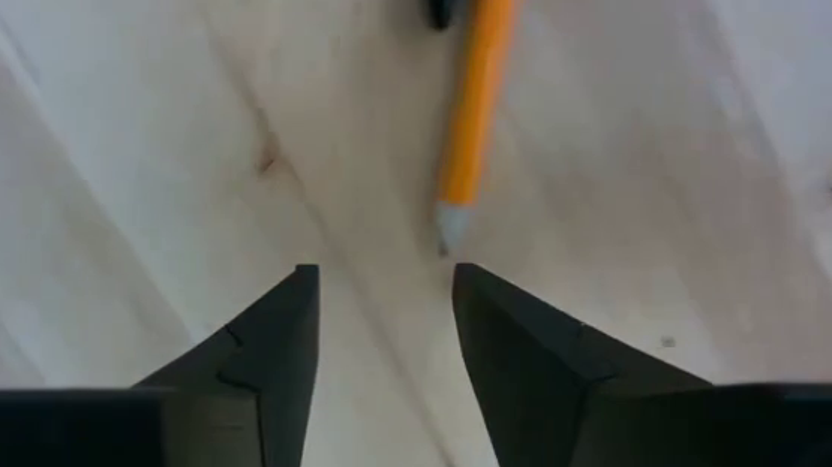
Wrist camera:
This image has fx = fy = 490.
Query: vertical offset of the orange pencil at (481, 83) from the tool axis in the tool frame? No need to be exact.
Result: up: 5 cm
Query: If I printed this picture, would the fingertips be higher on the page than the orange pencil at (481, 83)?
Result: no
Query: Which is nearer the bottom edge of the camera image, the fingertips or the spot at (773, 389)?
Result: the spot at (773, 389)
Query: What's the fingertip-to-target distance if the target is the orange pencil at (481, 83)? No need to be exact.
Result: 5 cm
